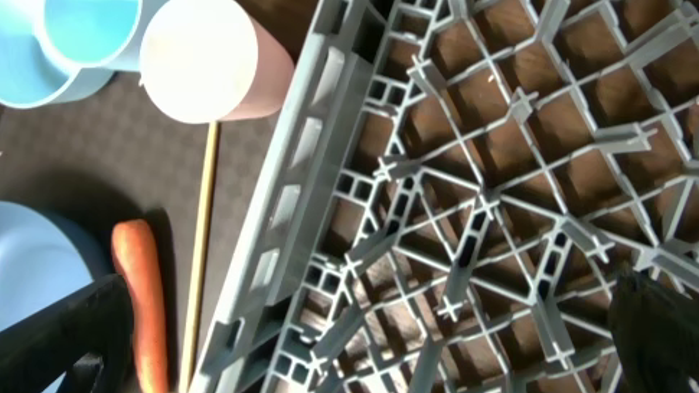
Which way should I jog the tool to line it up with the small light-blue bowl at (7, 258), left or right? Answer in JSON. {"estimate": "left"}
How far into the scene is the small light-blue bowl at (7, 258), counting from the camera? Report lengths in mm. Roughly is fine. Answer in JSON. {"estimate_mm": 396}
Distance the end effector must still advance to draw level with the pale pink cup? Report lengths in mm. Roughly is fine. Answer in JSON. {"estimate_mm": 226}
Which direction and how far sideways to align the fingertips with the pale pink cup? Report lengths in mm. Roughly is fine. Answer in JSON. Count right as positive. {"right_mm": -104}
